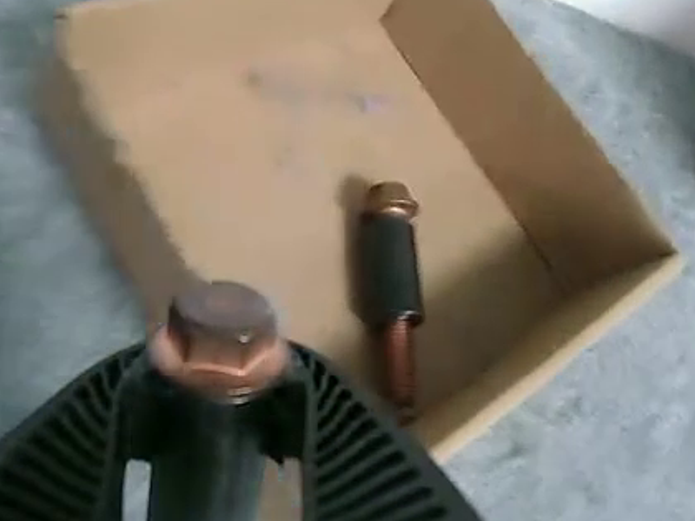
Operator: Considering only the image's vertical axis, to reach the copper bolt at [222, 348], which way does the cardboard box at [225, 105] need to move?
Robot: down
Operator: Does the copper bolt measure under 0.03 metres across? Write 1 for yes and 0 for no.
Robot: 1
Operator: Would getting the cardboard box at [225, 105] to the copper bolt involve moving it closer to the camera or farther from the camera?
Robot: closer
